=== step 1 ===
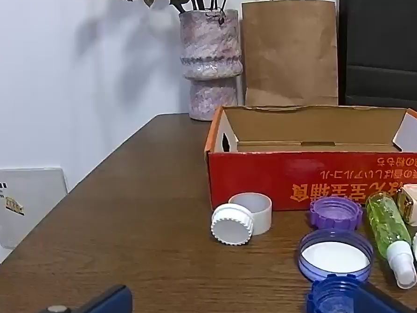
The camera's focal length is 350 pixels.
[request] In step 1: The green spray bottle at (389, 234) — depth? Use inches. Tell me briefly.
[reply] Around 11.7 inches.
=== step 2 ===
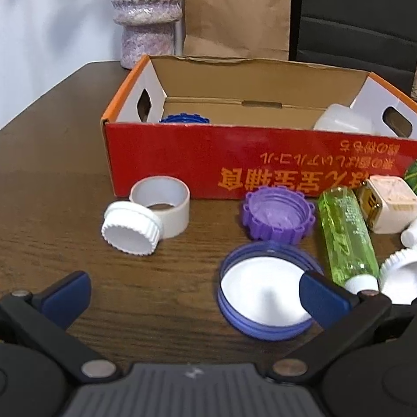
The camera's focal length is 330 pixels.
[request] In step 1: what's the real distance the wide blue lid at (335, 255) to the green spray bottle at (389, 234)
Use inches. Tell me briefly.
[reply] Straight line: 2.1 inches.
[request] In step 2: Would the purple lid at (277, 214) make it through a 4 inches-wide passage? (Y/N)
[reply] Y
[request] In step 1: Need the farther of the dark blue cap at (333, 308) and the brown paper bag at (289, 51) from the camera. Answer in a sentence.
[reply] The farther one is the brown paper bag.
